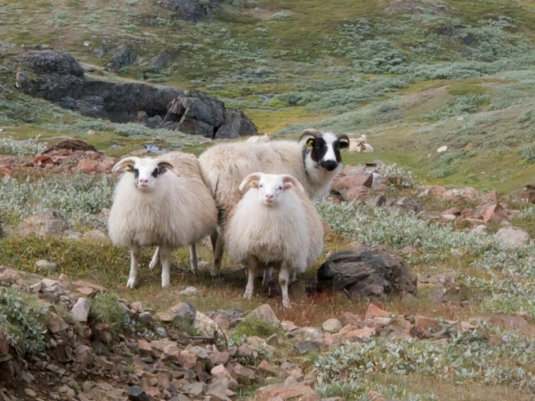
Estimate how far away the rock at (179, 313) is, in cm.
960.9
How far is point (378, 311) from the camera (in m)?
10.77
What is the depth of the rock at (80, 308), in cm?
813.3
